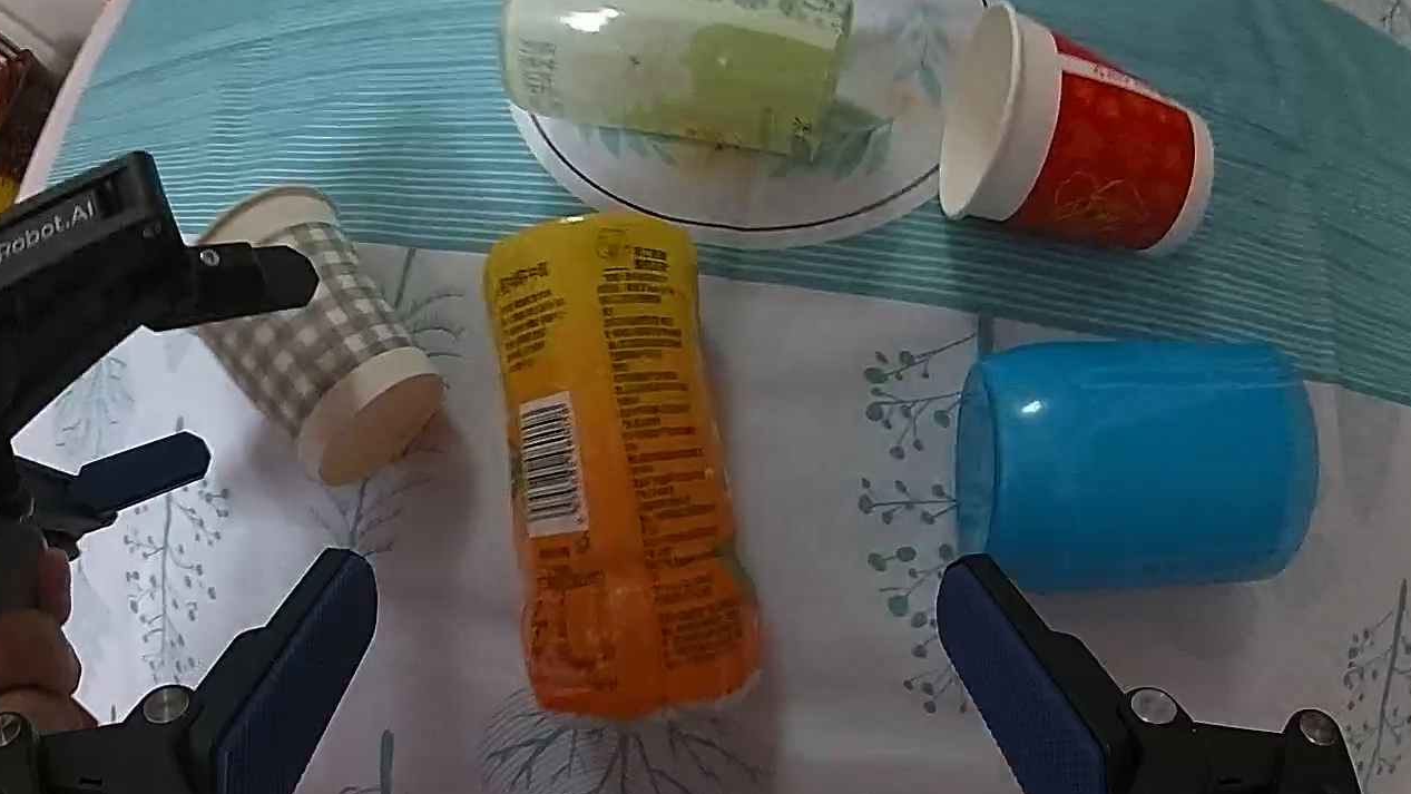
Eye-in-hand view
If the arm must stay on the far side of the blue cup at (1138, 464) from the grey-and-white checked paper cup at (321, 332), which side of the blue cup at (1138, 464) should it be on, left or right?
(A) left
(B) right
B
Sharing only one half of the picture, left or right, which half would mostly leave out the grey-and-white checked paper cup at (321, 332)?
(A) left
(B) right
B
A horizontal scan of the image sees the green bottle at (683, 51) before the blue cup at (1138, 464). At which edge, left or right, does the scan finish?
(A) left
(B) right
B
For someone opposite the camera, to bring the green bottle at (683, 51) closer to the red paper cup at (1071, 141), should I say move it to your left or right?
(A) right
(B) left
B
